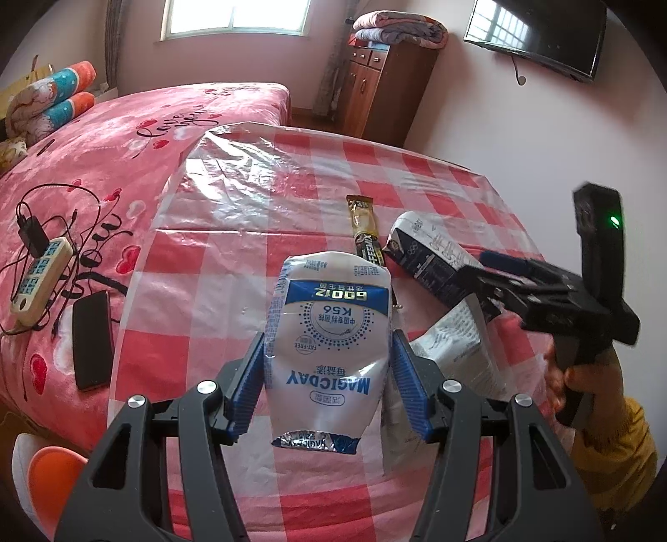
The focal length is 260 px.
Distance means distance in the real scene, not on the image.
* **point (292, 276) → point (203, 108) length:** 975 mm.
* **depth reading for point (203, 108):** 726 mm.
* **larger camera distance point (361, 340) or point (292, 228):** Point (292, 228).
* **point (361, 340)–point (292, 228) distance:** 168 mm.
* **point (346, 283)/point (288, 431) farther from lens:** Point (346, 283).
